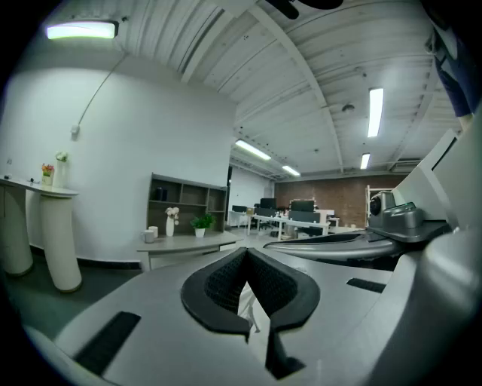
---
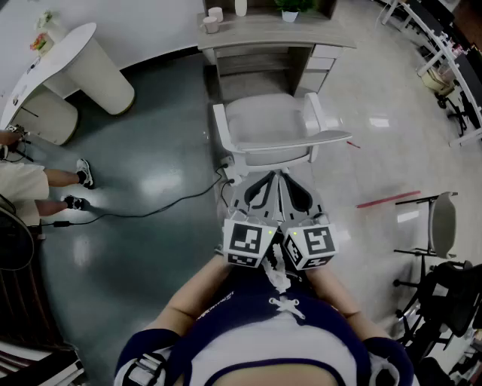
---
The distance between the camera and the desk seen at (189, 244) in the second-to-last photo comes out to 0.9 m.
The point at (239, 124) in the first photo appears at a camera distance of 2.4 m.
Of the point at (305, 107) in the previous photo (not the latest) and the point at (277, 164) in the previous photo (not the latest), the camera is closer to the point at (305, 107) in the previous photo (not the latest).
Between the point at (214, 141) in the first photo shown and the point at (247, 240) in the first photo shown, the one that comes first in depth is the point at (214, 141) in the first photo shown.
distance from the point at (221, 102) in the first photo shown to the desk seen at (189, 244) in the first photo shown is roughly 2.0 m
